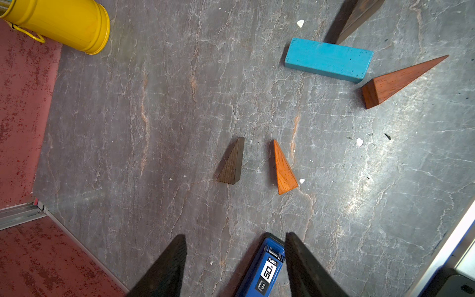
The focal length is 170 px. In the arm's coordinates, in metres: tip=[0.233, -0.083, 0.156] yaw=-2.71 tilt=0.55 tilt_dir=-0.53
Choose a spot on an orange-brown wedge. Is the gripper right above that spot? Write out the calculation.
Orange-brown wedge: pixel (284, 169)
Spot straight below the gripper: (270, 183)
Error right in the picture ≈ 0.020 m
Error up in the picture ≈ 0.024 m
Picture right, in the arm's axes = (cos(yaw), sin(yaw)) = (cos(-2.71), sin(-2.71)) = (-0.908, -0.418)
Picture up, in the arm's axes = (-sin(yaw), cos(yaw)) = (0.418, -0.908)
Move = error right * picture right + error up * picture up = 0.020 * (-0.908, -0.418) + 0.024 * (0.418, -0.908) = (-0.008, -0.030) m
Target = tip + move = (0.233, -0.083) + (-0.008, -0.030) = (0.225, -0.113) m
Distance to move = sqrt((-0.008)^2 + (-0.030)^2) = 0.031 m
Lined up (within 0.02 m)? 0.031 >= 0.02, so no
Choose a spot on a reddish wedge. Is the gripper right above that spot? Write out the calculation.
Reddish wedge: pixel (400, 80)
Spot straight below the gripper: (270, 183)
Error right in the picture ≈ 0.129 m
Error up in the picture ≈ 0.110 m
Picture right, in the arm's axes = (cos(yaw), sin(yaw)) = (cos(-2.71), sin(-2.71)) = (-0.908, -0.418)
Picture up, in the arm's axes = (-sin(yaw), cos(yaw)) = (0.418, -0.908)
Move = error right * picture right + error up * picture up = 0.129 * (-0.908, -0.418) + 0.110 * (0.418, -0.908) = (-0.071, -0.154) m
Target = tip + move = (0.233, -0.083) + (-0.071, -0.154) = (0.162, -0.237) m
Distance to move = sqrt((-0.071)^2 + (-0.154)^2) = 0.170 m
Lined up (within 0.02 m)? 0.170 >= 0.02, so no
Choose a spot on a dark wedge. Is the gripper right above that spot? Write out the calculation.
Dark wedge: pixel (232, 164)
Spot straight below the gripper: (270, 183)
Error right in the picture ≈ -0.046 m
Error up in the picture ≈ 0.027 m
Picture right, in the arm's axes = (cos(yaw), sin(yaw)) = (cos(-2.71), sin(-2.71)) = (-0.908, -0.418)
Picture up, in the arm's axes = (-sin(yaw), cos(yaw)) = (0.418, -0.908)
Move = error right * picture right + error up * picture up = -0.046 * (-0.908, -0.418) + 0.027 * (0.418, -0.908) = (0.053, -0.005) m
Target = tip + move = (0.233, -0.083) + (0.053, -0.005) = (0.286, -0.088) m
Distance to move = sqrt(0.053^2 + (-0.005)^2) = 0.053 m
Lined up (within 0.02 m)? 0.053 >= 0.02, so no
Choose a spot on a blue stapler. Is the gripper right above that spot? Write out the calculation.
Blue stapler: pixel (267, 267)
Spot straight below the gripper: (270, 183)
Error right in the picture ≈ 0.001 m
Error up in the picture ≈ -0.088 m
Picture right, in the arm's axes = (cos(yaw), sin(yaw)) = (cos(-2.71), sin(-2.71)) = (-0.908, -0.418)
Picture up, in the arm's axes = (-sin(yaw), cos(yaw)) = (0.418, -0.908)
Move = error right * picture right + error up * picture up = 0.001 * (-0.908, -0.418) + (-0.088) * (0.418, -0.908) = (-0.038, 0.079) m
Target = tip + move = (0.233, -0.083) + (-0.038, 0.079) = (0.195, -0.004) m
Distance to move = sqrt((-0.038)^2 + 0.079^2) = 0.088 m
Lined up (within 0.02 m)? 0.088 >= 0.02, so no
